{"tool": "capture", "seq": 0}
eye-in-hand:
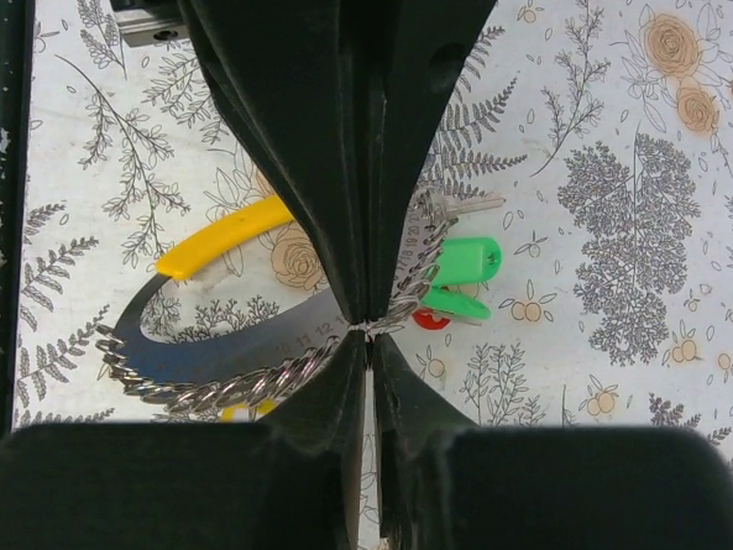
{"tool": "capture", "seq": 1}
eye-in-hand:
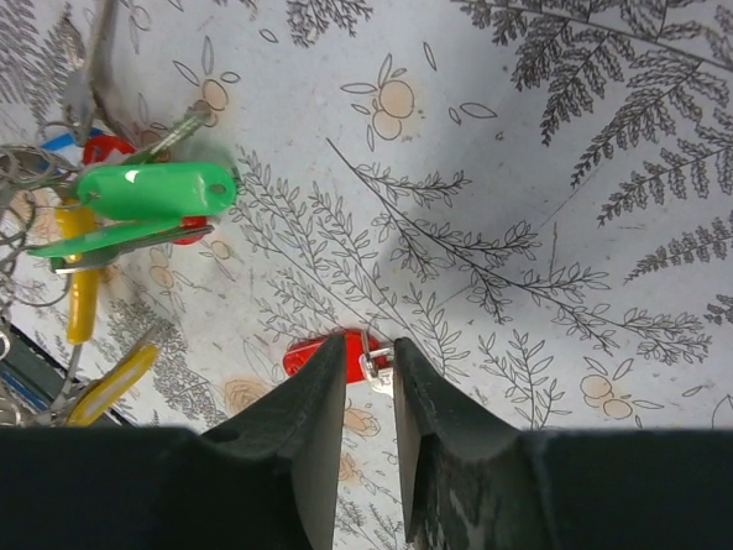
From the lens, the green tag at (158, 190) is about 6.1 inches away.
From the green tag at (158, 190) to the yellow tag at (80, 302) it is 3.7 inches.
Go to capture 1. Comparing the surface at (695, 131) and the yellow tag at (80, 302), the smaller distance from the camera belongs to the surface at (695, 131).
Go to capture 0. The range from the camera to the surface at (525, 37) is 10.3 inches.
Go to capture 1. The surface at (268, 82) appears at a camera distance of 5.6 inches.
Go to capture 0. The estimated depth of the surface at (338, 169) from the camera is 3.8 inches.
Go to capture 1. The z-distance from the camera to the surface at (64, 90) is 6.7 inches.
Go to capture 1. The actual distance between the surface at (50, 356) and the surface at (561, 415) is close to 11.7 inches.
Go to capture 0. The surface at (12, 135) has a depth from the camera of 8.0 inches.
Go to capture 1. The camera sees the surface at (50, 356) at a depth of 11.8 inches.
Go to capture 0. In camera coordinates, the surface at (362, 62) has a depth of 3.3 inches.
